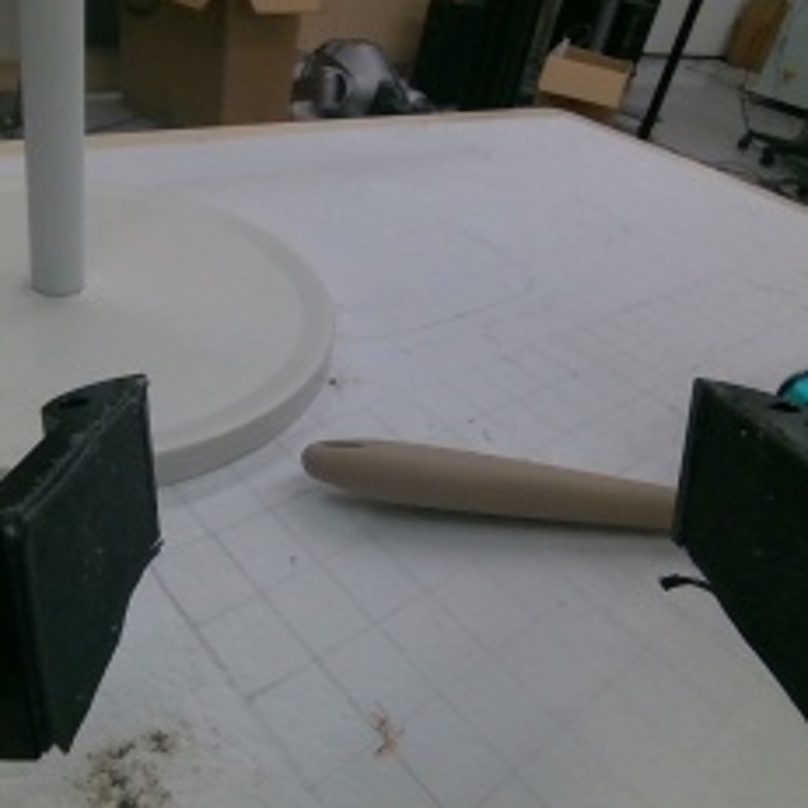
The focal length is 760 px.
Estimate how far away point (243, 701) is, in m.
0.174
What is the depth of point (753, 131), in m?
3.595
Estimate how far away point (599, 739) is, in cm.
18.2
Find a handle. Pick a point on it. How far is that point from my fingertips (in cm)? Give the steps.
Where the fingertips would meet: at (407, 438), depth ≈ 11.4 cm
Handle: at (400, 473), depth ≈ 22.5 cm
Ahead = object depth - fingertip depth = 22.5 - 11.4 = 11.1 cm
Right of the fingertips ≈ 0.7 cm
Down from the fingertips ≈ 1.8 cm
Straight-line distance = √(ahead² + right² + down²) = √(11.1² + 0.7² + 1.8²) = 11.3 cm
